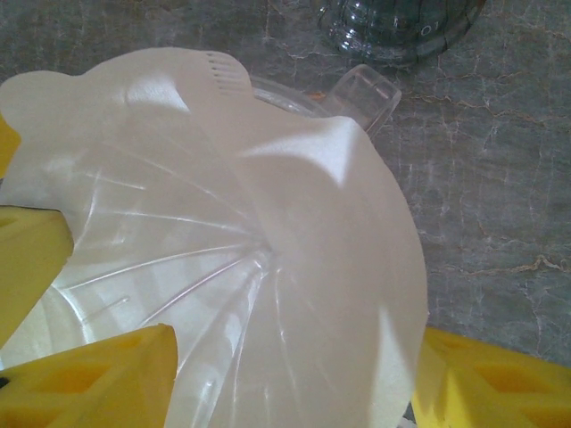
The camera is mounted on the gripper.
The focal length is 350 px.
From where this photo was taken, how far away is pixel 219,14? Approx. 25.7 cm
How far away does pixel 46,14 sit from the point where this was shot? Approx. 28.1 cm
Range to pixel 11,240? Approx. 7.3 cm
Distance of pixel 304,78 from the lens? Approx. 24.8 cm
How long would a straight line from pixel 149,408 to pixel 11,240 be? Approx. 4.7 cm
